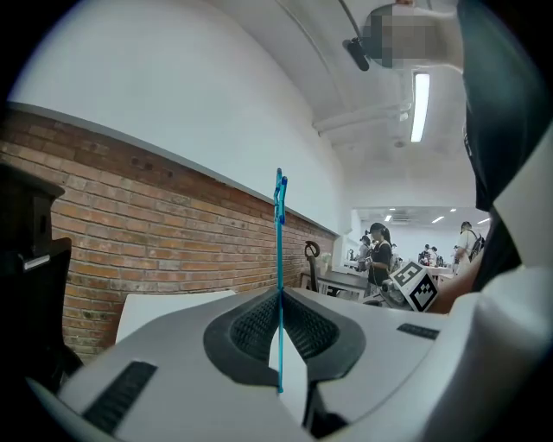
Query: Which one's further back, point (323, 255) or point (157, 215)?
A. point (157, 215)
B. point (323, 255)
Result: B
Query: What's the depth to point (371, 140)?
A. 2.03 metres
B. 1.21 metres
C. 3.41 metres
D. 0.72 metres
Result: A
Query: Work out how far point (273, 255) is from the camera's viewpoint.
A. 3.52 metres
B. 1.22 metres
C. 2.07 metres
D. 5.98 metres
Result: B
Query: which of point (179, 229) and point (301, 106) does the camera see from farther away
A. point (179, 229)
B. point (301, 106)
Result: B
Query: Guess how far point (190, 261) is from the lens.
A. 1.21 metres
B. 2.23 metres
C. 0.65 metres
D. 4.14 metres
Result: C
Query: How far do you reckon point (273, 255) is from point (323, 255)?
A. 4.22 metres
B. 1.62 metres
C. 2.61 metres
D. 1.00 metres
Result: D
